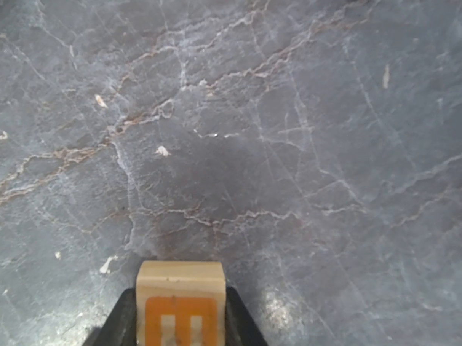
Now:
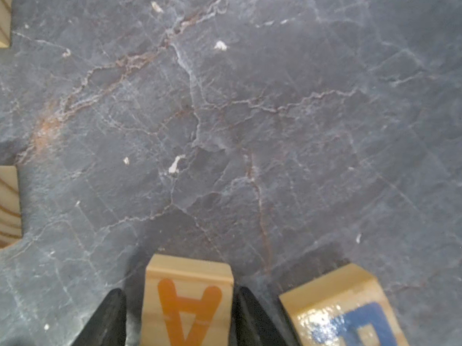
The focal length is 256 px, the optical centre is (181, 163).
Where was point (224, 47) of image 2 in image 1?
[165, 153]
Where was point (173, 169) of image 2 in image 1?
[104, 270]
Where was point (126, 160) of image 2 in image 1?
[57, 255]
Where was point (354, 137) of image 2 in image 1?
[283, 260]
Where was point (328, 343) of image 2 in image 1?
out of view
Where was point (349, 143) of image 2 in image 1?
[278, 265]
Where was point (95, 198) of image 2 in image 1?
[23, 289]
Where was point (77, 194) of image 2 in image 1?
[5, 282]
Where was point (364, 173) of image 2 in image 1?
[288, 295]
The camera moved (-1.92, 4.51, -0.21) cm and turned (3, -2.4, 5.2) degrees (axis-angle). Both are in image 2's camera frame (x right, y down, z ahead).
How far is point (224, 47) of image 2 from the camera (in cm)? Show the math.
Match in image 1: (165, 153)
Lens distortion: small, but non-square pixels can throw off triangulation
Depth by eye: about 10.2 cm
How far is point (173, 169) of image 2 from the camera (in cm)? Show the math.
Match in image 1: (104, 270)
Lens distortion: small, but non-square pixels can throw off triangulation
Depth by eye: about 10.3 cm
